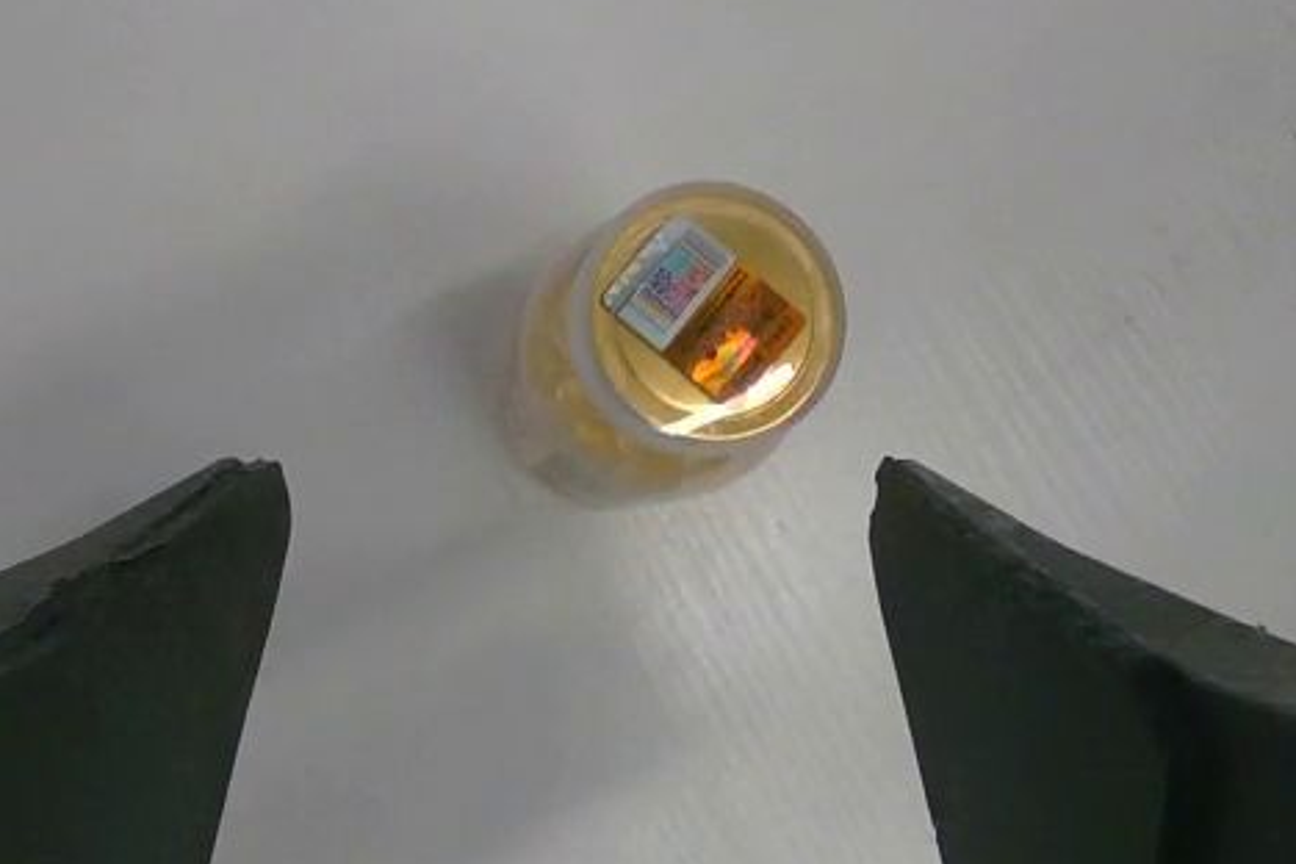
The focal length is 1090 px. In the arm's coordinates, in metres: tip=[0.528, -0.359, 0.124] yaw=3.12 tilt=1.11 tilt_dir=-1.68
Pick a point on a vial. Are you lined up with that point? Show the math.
Vial: at (685, 336)
Where the gripper would land, going straight down: (509, 525)
Offset right in the picture ≈ 0.016 m
Offset up in the picture ≈ 0.020 m
Picture right, in the arm's axes = (cos(yaw), sin(yaw)) = (cos(3.12), sin(3.12)) = (-1.000, 0.022)
Picture up, in the arm's axes = (-sin(yaw), cos(yaw)) = (-0.022, -1.000)
Move = offset right × picture right + offset up × picture up = 0.016 × (-1.000, 0.022) + 0.020 × (-0.022, -1.000) = (-0.016, -0.020) m
Goal = tip + move = (0.528, -0.359) + (-0.016, -0.020) = (0.512, -0.379) m
Length of the move = √((-0.016)² + (-0.020)²) = 0.026 m
Lined up (within 0.02 m)? 0.026 ≥ 0.02, so no
